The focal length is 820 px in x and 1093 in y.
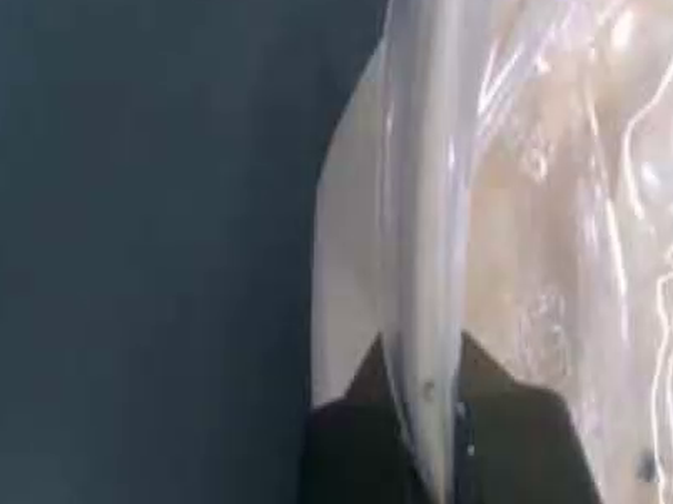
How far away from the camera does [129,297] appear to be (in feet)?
0.489

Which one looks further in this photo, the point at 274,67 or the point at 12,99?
the point at 274,67

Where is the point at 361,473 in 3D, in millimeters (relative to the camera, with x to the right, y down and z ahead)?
(4, 23, 113)

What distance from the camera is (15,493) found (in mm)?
130

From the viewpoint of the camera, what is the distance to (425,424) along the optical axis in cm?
11.9

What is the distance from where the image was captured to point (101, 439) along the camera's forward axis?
5.54 inches

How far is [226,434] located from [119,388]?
0.078ft

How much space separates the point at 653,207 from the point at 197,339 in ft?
0.356

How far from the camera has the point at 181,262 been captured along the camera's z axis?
157mm

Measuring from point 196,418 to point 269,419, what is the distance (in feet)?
0.061

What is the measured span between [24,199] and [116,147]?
0.020 m

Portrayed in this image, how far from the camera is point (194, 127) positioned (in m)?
0.165

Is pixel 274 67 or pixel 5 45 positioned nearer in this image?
pixel 5 45

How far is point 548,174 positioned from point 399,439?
81 mm

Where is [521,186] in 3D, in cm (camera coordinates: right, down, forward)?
(4.1, -1.1, 17.8)

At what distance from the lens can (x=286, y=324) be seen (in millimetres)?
174

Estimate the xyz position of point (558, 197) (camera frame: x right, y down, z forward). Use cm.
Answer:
(5.0, -0.9, 18.2)

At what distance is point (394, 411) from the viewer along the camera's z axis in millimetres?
123

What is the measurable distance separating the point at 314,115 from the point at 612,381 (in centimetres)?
8.3

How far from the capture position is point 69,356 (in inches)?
5.49
